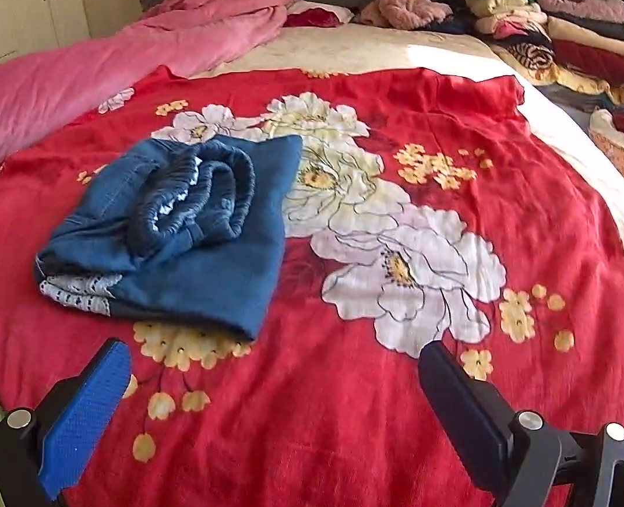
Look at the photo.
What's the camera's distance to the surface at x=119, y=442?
6.5 inches
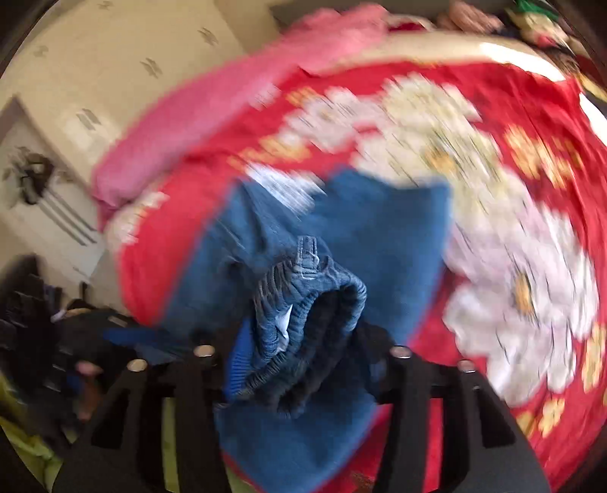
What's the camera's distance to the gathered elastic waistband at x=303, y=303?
4.2 inches
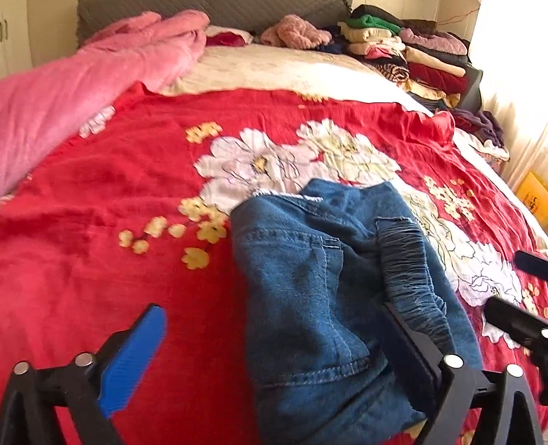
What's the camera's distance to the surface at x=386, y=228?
6.8 inches
